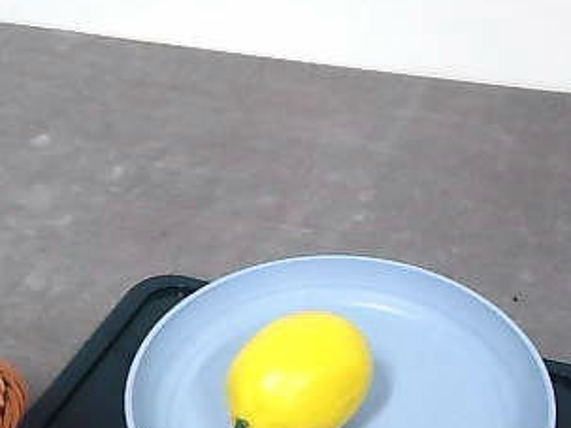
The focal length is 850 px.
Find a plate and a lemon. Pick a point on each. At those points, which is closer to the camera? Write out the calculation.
Plate: at (466, 413), depth ≈ 40.3 cm
Lemon: at (300, 379), depth ≈ 36.3 cm
Depths: 36.3 < 40.3
Closer: lemon
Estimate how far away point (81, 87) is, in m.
0.716
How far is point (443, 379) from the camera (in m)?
0.420
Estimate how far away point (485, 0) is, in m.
0.675
